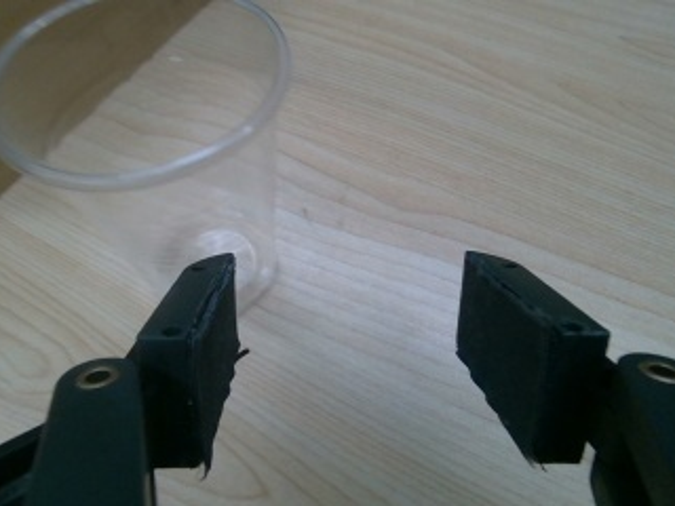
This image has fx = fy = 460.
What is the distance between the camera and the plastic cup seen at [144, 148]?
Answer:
That's 21.5 cm.
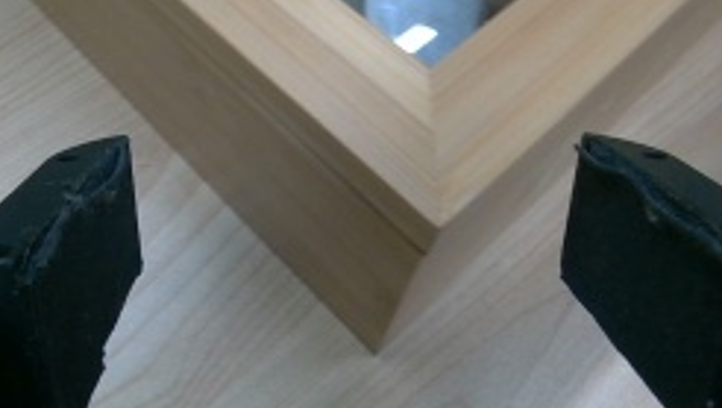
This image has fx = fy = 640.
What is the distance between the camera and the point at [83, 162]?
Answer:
That's 9.2 cm.
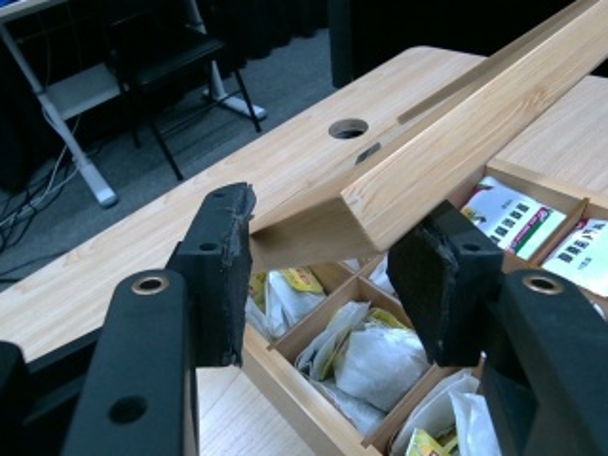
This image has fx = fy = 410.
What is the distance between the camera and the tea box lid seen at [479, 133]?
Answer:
That's 8.7 cm.
